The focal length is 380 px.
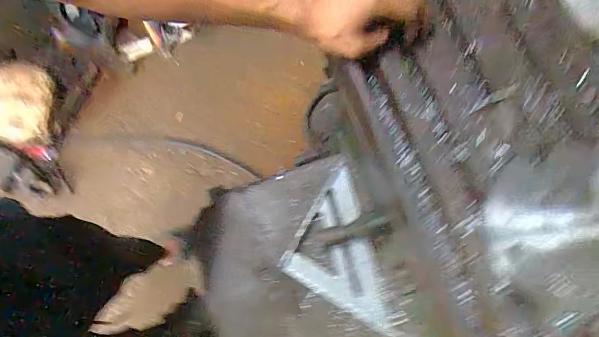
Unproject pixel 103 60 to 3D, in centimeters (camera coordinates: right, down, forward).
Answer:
(-77.9, -42.8, 148.0)

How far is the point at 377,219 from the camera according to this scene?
47.9 centimetres

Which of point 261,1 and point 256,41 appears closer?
point 261,1

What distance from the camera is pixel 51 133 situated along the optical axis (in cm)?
129.6

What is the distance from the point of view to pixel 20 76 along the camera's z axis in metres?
1.218

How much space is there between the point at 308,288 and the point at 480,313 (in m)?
0.217

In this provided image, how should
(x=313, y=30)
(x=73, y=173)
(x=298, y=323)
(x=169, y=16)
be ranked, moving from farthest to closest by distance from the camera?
(x=73, y=173)
(x=298, y=323)
(x=313, y=30)
(x=169, y=16)

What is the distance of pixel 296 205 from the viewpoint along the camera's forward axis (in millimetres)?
552

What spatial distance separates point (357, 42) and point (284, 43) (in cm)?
100.2

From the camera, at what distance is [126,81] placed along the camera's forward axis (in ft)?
4.977

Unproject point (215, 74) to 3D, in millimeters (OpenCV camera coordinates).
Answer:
(-339, -376, 1511)

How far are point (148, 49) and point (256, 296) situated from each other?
126.9cm

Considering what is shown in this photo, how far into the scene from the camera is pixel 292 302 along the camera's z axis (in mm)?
516

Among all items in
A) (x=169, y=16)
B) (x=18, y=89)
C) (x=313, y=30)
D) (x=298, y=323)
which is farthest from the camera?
(x=18, y=89)

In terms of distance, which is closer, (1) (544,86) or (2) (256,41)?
(1) (544,86)

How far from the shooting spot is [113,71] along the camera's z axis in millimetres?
1506

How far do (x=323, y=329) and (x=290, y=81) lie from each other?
108.0 cm

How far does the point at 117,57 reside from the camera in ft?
4.865

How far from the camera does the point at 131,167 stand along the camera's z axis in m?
1.393

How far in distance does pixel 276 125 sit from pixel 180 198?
0.495 metres

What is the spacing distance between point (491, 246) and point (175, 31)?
1.403 m

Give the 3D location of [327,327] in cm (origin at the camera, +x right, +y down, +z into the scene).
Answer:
(3.7, 21.5, 51.0)
